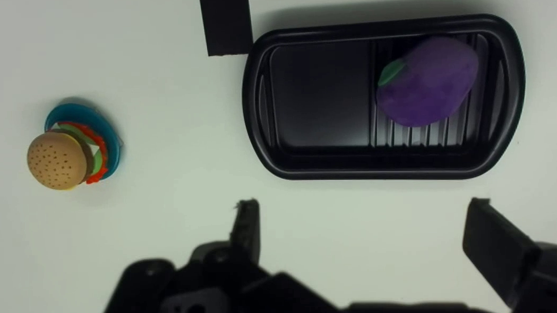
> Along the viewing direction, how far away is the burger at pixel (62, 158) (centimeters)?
Roughly 43 cm.
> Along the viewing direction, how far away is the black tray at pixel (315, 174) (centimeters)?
Roughly 42 cm.
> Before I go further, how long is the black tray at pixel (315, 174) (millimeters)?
Approximately 260 mm.
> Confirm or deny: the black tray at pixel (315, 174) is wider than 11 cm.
yep
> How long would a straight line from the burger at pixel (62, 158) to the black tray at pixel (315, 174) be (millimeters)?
About 276 mm apart.
